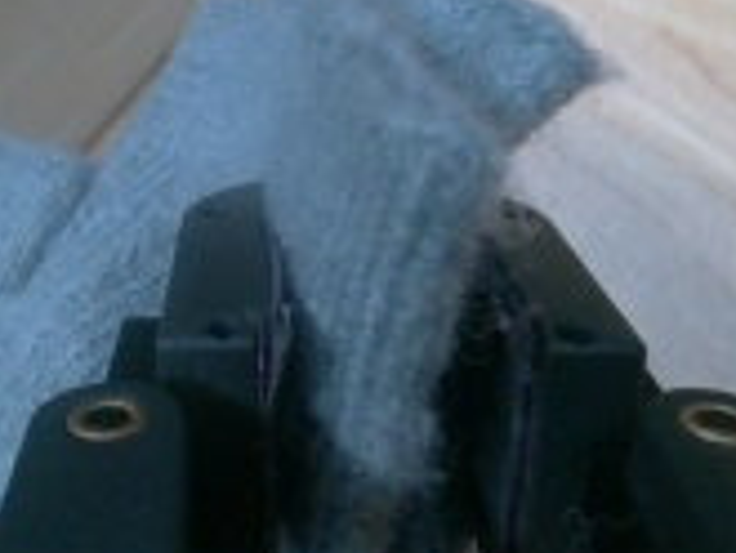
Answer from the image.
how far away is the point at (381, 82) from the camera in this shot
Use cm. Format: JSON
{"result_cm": 9.8}
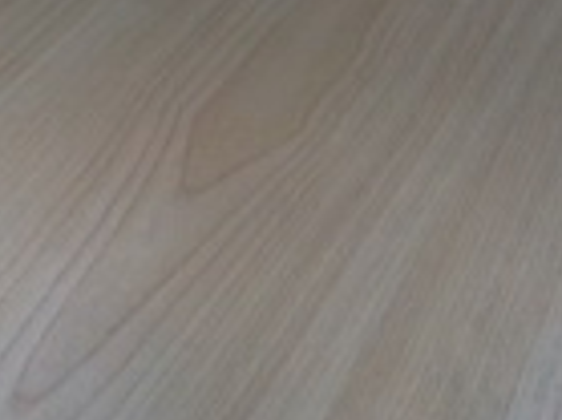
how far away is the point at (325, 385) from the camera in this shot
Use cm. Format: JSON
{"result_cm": 15.6}
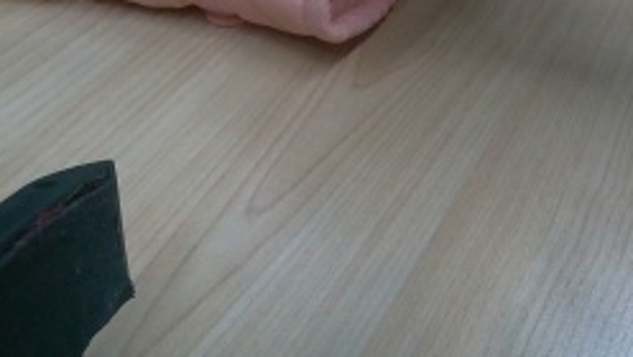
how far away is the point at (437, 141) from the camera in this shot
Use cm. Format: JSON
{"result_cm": 16.9}
